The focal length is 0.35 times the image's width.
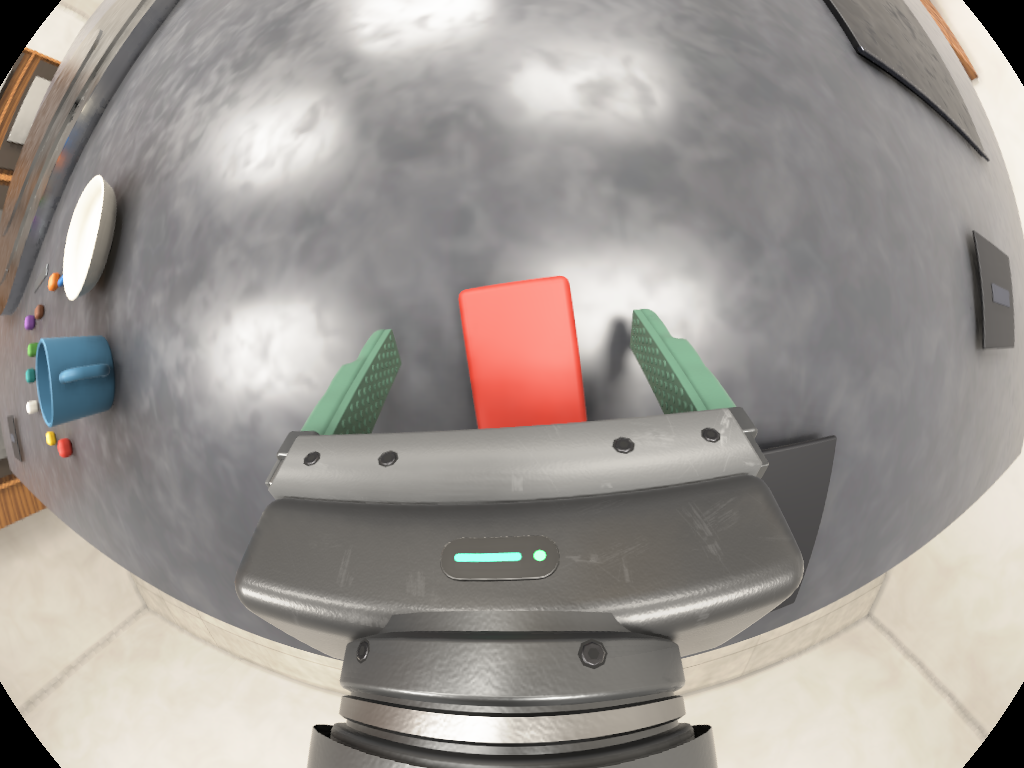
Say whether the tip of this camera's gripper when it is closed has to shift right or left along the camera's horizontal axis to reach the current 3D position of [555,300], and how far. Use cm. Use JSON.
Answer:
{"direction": "right", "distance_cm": 2.1}

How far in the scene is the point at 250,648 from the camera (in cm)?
145.1

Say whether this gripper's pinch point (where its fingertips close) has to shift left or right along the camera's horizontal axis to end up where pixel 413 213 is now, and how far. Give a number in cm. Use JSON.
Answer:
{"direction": "left", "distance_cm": 5.4}

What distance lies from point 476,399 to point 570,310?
2.51 inches

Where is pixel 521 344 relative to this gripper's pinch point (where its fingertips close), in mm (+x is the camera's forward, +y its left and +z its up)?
(9, -4, -3)

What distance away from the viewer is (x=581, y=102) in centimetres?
16.0

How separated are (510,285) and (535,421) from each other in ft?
0.223

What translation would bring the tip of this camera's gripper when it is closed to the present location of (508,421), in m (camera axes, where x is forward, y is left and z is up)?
(0.014, 0.002, -0.041)

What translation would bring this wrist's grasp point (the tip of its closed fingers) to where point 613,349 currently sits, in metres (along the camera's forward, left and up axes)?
(0.016, -0.052, -0.004)

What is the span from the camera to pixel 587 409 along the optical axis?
0.183m

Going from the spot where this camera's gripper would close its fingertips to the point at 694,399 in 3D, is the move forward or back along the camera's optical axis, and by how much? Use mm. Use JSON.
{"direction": "back", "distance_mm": 63}

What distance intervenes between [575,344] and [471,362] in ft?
0.169

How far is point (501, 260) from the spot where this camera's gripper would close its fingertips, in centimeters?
4.3

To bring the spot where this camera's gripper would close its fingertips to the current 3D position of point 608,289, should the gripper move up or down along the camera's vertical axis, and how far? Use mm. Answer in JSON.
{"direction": "up", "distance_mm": 26}

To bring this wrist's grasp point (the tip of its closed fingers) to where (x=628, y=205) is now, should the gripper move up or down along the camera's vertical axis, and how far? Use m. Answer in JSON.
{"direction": "up", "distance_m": 0.073}

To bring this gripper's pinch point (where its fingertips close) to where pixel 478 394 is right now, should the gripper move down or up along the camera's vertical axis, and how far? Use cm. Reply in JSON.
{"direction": "down", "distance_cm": 2.7}

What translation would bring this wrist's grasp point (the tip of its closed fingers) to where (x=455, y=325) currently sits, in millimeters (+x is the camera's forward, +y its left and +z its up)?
(18, 29, 8)

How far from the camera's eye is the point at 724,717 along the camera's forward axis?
106.3cm

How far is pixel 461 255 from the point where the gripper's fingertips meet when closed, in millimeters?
53

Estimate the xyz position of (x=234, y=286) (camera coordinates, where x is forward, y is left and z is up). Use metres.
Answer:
(0.183, 0.187, 0.066)
